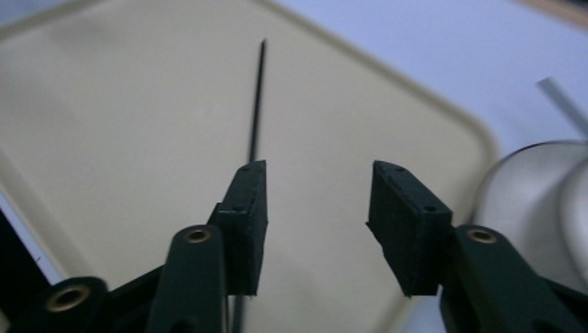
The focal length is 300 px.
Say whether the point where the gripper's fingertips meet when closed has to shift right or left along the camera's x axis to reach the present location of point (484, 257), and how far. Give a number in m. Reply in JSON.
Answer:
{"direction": "right", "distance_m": 0.030}

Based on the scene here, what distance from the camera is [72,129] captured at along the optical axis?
0.694 ft

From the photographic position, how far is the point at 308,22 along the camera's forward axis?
0.286 metres

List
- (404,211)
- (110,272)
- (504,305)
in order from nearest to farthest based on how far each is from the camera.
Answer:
(504,305)
(404,211)
(110,272)

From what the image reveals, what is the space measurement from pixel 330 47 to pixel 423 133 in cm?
11.5

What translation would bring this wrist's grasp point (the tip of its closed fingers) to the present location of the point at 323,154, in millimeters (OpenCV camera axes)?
(12, -14, 98)

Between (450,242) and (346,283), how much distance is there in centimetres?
10.6

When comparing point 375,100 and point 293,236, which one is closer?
point 293,236

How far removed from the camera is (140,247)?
0.171 meters

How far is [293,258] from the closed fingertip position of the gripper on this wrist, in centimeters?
7.5

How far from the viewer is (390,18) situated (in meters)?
0.306

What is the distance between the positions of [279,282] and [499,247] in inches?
4.78

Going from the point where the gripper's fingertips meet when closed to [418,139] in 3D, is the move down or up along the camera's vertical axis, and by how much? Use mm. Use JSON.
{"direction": "up", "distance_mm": 26}

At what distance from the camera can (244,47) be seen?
10.54 inches

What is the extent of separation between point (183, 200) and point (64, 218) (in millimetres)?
69

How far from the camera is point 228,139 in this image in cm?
21.4

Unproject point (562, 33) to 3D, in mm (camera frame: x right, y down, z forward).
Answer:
(275, -135, 307)

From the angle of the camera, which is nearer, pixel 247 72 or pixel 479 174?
pixel 479 174

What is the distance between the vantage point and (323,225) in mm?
182

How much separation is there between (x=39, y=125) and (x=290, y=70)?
19.0 centimetres

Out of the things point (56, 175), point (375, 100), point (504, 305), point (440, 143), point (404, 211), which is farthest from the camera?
point (375, 100)

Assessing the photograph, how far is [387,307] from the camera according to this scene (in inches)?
6.26

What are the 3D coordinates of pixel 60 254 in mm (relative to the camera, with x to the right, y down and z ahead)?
(-129, 49, 165)

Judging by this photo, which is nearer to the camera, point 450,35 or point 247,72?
point 247,72

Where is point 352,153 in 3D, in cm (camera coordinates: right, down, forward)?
(4.2, -0.9, 21.2)

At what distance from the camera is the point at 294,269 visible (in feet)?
0.550

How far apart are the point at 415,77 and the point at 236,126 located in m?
0.161
